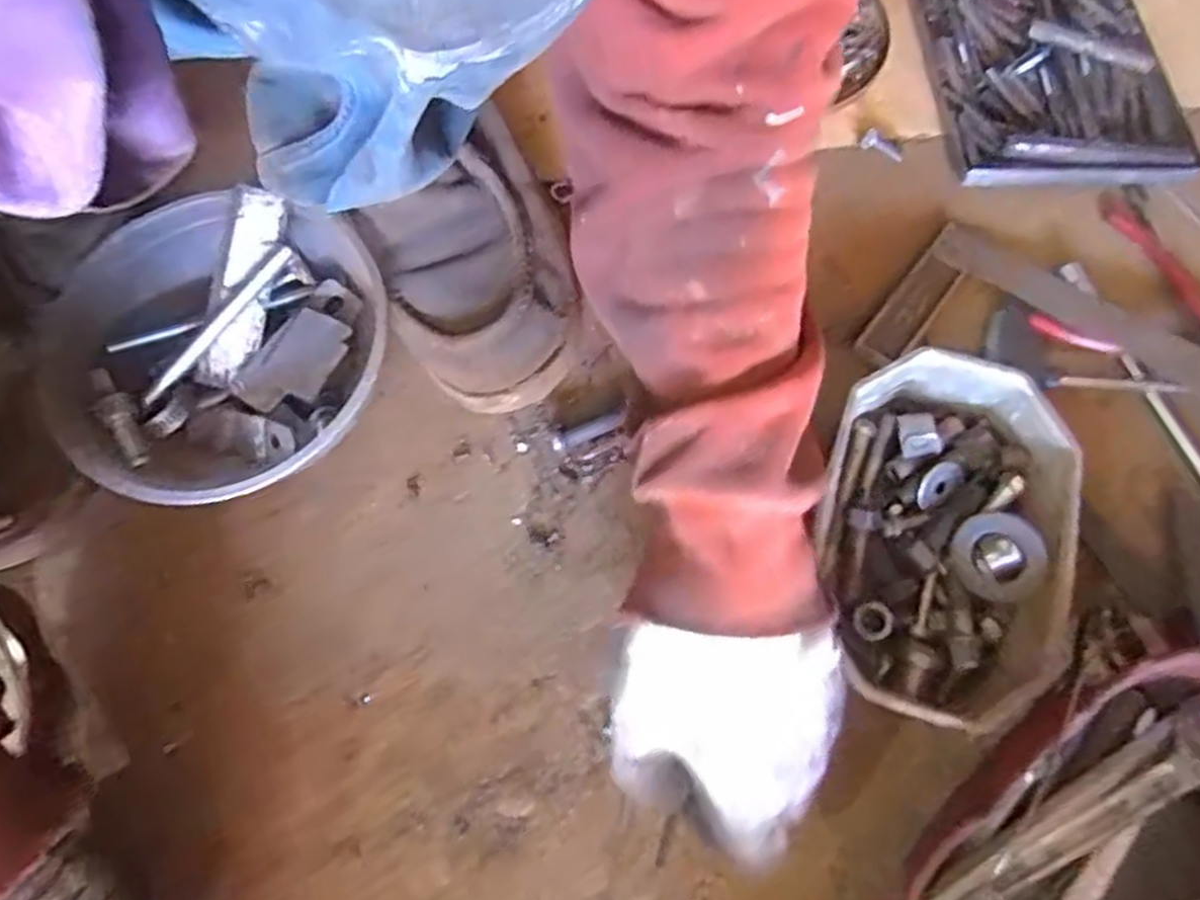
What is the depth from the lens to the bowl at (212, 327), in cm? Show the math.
Opposite edges: (37, 345), (387, 345)
Physical span across the line of sight: about 19.6 cm
Span in the image = 387 - 37 = 350 px
Focal length: about 800 px
Depth = focal length * physical span / span in the image = 800 * 19.6 / 350 = 44.8 cm
